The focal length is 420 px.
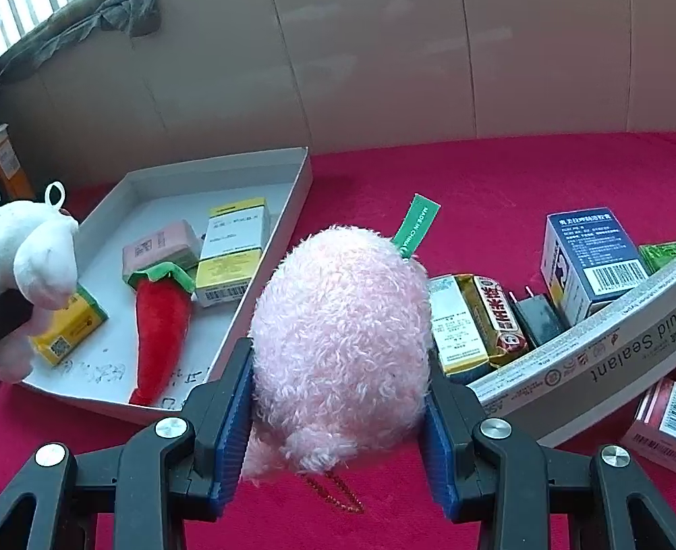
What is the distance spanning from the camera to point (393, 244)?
11.2 centimetres

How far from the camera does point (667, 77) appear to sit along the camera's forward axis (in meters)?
0.323

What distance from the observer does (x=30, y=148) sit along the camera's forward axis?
1.804 feet

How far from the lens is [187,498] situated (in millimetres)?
65

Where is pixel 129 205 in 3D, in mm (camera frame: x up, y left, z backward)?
(86, 263, -476)

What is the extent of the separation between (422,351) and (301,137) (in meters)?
0.426

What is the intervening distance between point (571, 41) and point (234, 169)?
39.7 centimetres

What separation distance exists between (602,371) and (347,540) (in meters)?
0.147

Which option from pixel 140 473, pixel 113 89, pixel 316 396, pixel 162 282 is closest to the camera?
pixel 140 473

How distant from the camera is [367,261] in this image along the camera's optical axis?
10.2 cm

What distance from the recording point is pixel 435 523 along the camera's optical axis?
175 millimetres

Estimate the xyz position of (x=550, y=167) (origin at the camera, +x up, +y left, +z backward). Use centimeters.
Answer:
(10.3, -21.0, -36.5)

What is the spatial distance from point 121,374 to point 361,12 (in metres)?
0.402

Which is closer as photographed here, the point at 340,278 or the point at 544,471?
the point at 544,471

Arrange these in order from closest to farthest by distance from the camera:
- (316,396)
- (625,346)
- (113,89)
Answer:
(316,396), (625,346), (113,89)

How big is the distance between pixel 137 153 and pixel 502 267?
49.8 centimetres

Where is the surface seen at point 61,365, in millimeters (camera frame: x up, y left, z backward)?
(-84, 244, -305)

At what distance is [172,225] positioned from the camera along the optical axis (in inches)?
14.56

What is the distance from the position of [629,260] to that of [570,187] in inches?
6.34

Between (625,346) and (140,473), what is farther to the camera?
(625,346)

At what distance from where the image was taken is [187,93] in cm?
45.5

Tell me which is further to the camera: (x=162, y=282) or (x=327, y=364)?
(x=162, y=282)

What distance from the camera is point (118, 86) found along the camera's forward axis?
0.457 metres
